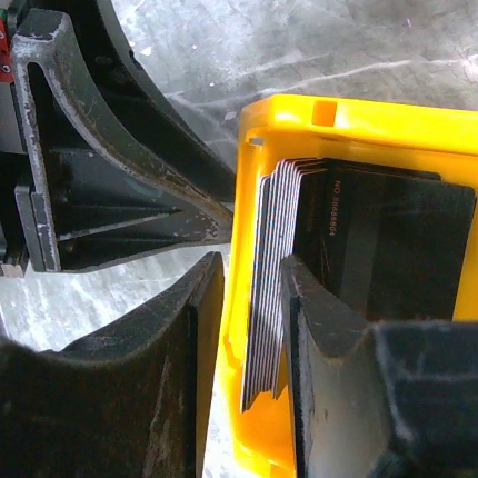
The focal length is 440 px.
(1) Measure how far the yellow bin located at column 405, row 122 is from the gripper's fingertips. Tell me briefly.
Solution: It measures 67 mm.
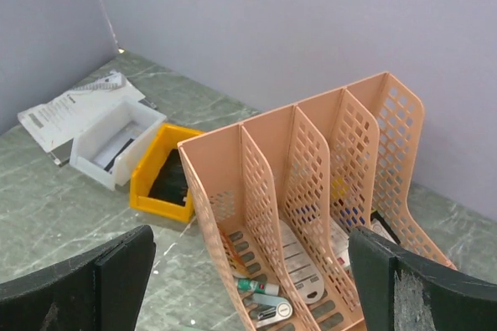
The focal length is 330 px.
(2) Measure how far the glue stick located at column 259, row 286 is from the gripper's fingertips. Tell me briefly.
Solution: It measures 429 mm.
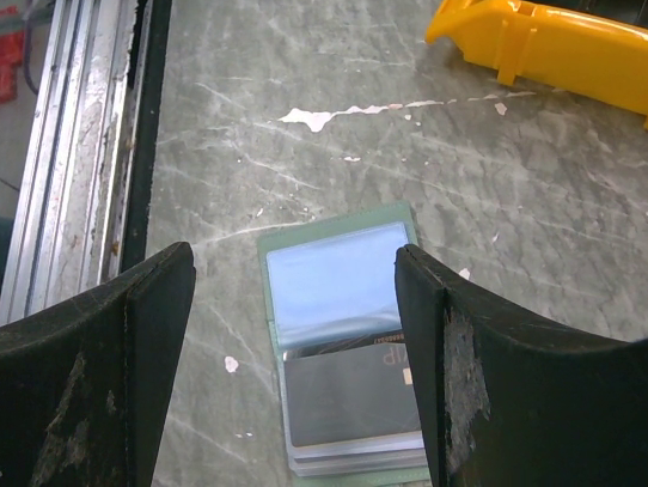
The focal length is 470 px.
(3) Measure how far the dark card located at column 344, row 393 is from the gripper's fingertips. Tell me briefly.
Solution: It measures 152 mm.
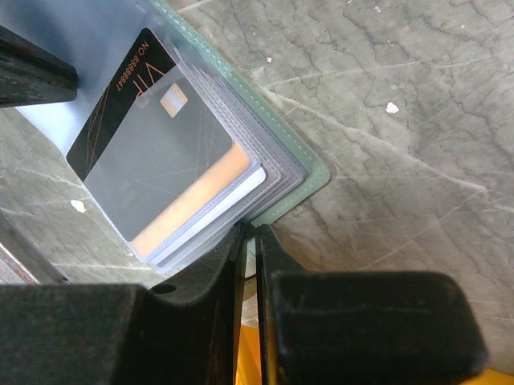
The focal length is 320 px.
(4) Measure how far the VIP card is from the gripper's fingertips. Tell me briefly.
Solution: It measures 56 mm.
